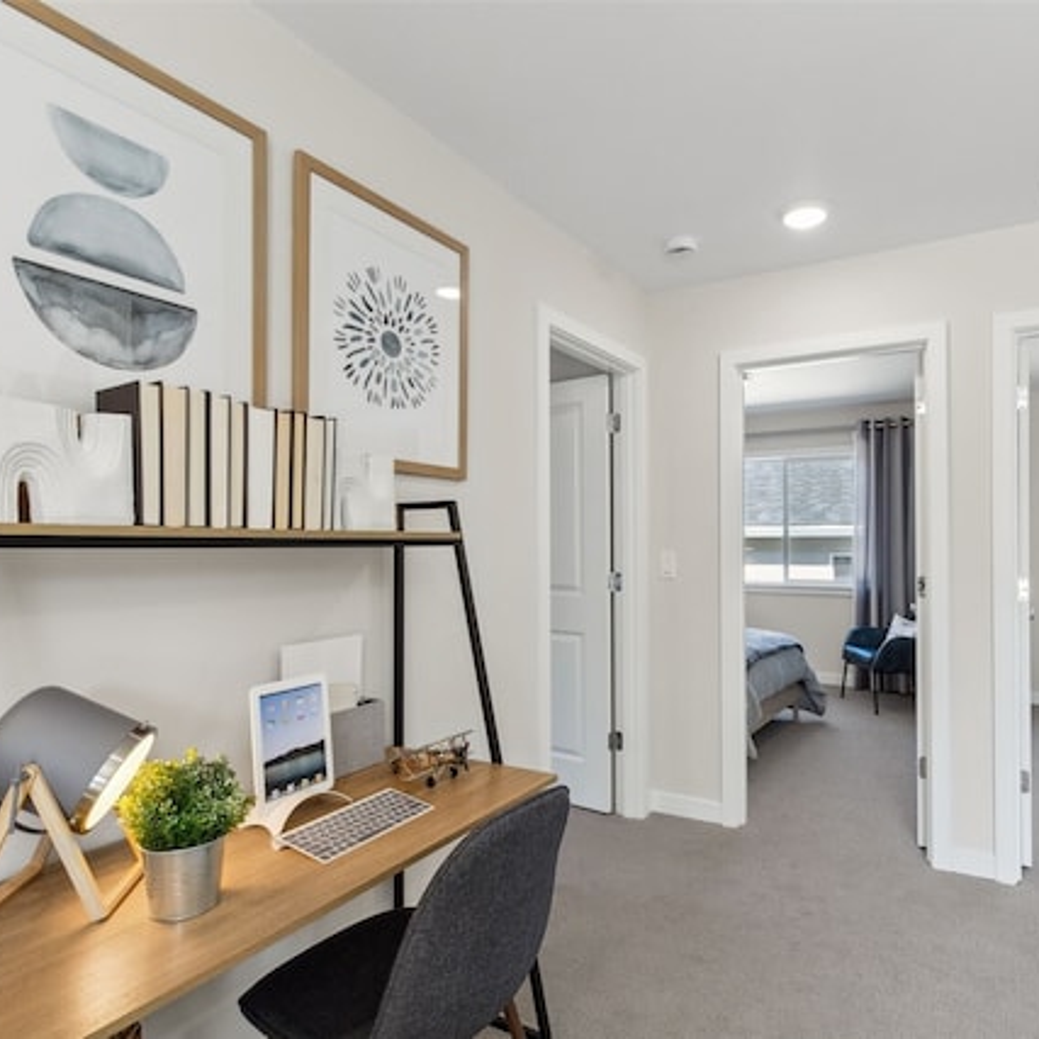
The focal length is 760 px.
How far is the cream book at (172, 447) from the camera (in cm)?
125.4
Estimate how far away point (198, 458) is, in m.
1.29
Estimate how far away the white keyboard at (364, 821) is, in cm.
148.3
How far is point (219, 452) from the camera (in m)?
1.32
